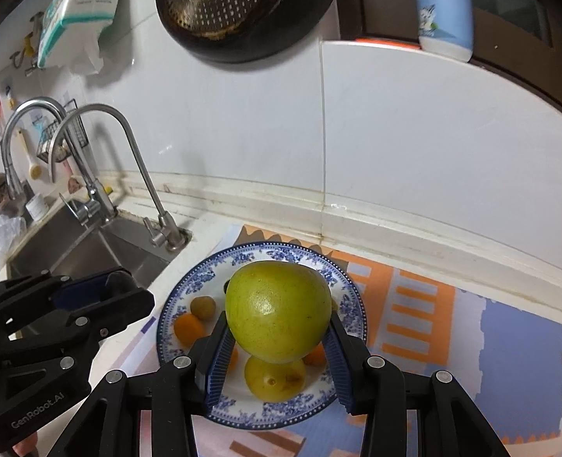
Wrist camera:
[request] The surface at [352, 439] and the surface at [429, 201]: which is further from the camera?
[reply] The farther one is the surface at [429, 201].
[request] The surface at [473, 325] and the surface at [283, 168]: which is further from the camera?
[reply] The farther one is the surface at [283, 168].
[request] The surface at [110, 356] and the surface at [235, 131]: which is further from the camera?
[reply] The farther one is the surface at [235, 131].
